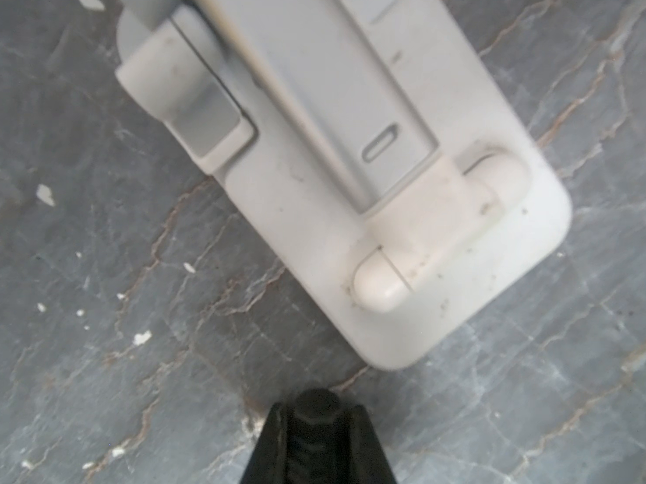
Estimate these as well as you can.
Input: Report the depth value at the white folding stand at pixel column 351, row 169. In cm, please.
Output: 6.0 cm
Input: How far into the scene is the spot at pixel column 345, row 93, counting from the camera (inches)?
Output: 2.3 in
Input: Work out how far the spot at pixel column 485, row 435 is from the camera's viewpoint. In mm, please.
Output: 97 mm
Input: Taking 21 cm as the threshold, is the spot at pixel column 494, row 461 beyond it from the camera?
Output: no
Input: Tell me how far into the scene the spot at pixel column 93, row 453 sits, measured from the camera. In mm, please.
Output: 98 mm
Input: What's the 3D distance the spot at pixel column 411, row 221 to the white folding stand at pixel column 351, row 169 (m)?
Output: 0.016 m
